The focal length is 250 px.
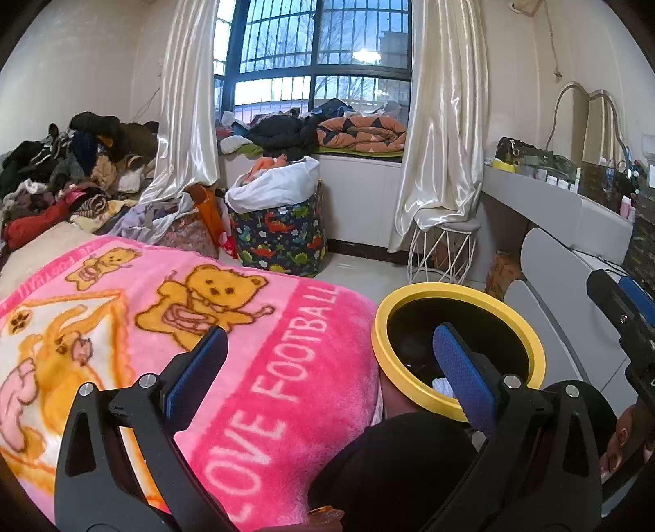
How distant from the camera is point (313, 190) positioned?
124.1 cm

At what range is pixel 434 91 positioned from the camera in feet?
3.24

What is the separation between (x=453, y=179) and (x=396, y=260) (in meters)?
0.66

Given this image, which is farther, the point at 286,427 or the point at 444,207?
the point at 444,207

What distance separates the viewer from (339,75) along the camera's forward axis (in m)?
1.81

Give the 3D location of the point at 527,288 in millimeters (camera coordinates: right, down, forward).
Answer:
(656, 94, 632)

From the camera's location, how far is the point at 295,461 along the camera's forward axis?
171 mm

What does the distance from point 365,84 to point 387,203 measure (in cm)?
125.1

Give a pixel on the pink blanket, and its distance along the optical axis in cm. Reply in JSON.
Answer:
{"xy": [286, 360], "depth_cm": 28.7}

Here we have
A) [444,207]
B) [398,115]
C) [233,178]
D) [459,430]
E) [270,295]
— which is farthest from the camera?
[233,178]

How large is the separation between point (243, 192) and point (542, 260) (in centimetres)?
122.2

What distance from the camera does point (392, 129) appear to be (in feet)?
4.25

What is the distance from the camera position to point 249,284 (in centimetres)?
41.9

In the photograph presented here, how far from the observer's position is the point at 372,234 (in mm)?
1577

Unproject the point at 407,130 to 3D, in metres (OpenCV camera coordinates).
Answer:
(0.414, -0.662, 1.125)

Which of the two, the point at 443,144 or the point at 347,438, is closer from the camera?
the point at 347,438

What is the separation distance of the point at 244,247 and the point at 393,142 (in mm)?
1030

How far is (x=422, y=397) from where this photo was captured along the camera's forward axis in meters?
0.22
